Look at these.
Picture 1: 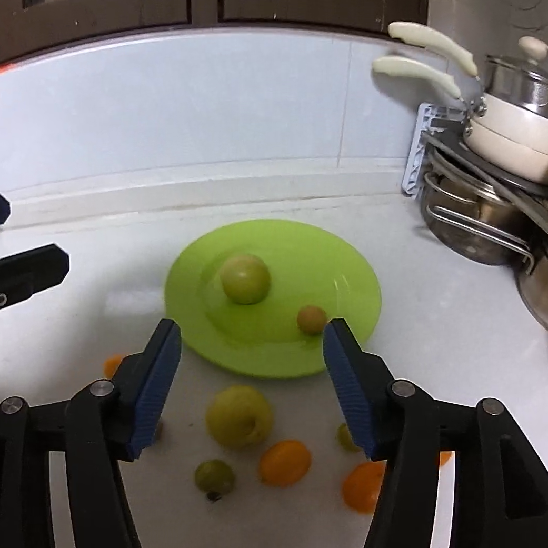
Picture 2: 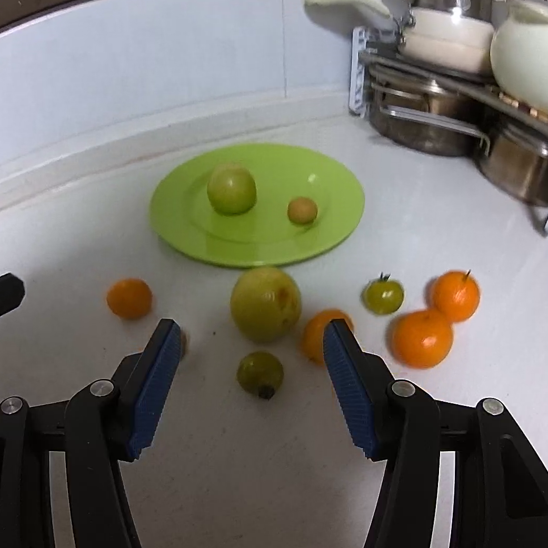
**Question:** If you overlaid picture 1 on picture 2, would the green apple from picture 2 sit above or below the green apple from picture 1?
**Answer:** above

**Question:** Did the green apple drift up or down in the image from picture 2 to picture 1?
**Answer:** down

